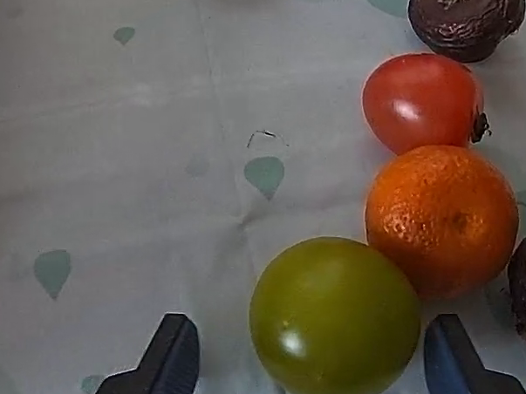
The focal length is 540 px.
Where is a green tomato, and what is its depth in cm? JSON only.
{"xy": [334, 314], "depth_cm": 10.2}
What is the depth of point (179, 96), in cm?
16.0
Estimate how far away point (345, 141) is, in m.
0.157
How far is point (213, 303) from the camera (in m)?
0.131
